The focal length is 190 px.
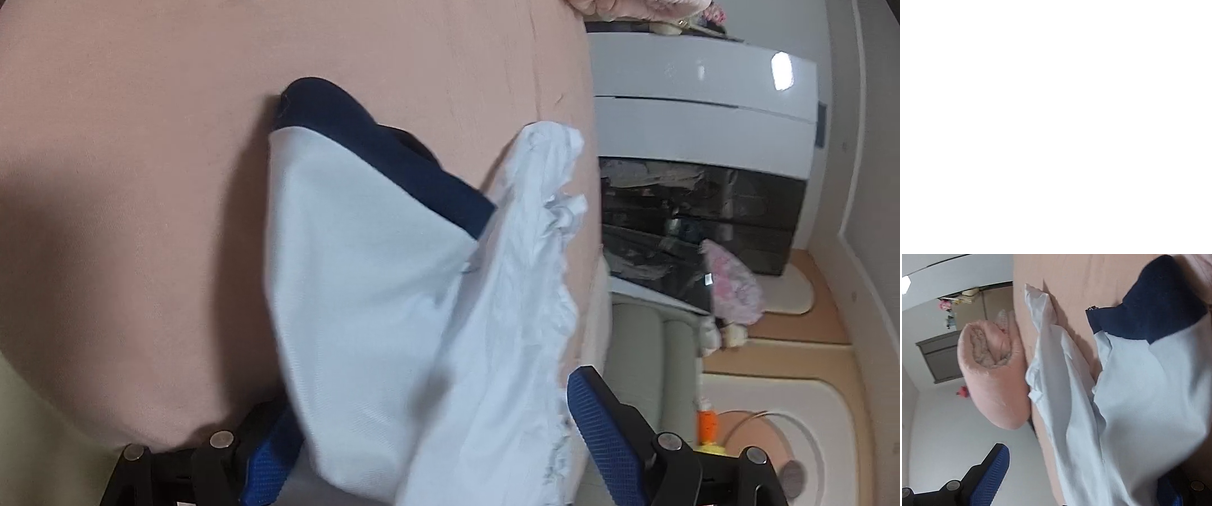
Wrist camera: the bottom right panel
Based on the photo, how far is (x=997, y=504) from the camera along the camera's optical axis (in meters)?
1.829

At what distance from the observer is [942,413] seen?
105.76 inches

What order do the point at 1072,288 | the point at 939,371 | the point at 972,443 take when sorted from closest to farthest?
the point at 1072,288 → the point at 972,443 → the point at 939,371

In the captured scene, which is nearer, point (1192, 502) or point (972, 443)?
point (1192, 502)

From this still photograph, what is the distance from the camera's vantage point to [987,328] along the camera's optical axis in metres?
1.202

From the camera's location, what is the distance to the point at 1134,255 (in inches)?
3.00

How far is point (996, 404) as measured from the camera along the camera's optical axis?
106.7 cm

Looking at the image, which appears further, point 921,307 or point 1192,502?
point 921,307

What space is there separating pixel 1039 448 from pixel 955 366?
1.961m

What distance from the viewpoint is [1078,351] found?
181 mm

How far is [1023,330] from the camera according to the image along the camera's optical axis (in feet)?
2.790

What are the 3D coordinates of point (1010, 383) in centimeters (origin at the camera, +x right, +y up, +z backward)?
(-24.4, -1.3, -99.2)

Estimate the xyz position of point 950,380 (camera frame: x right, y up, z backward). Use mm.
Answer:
(-1937, 30, -3122)

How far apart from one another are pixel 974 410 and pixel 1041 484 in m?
1.492

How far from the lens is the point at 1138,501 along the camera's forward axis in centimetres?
6.8

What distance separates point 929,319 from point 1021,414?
2.183m

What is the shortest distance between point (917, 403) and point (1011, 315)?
275.2 centimetres

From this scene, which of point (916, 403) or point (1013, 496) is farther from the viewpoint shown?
point (916, 403)

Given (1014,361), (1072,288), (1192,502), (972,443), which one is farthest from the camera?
(972,443)

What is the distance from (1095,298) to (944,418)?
314.9cm

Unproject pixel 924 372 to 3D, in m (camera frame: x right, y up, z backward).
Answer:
(-2.311, 0.167, -2.787)

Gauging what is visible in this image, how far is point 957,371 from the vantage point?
120.26 inches

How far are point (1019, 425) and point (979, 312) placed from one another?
1461mm
